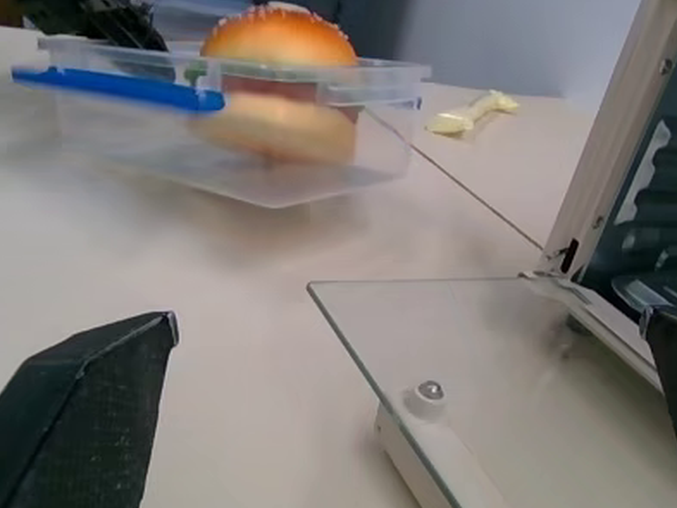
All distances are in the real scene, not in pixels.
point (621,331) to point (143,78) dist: 25.1 centimetres.
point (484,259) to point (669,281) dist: 11.1 centimetres.
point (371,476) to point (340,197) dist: 25.7 centimetres.
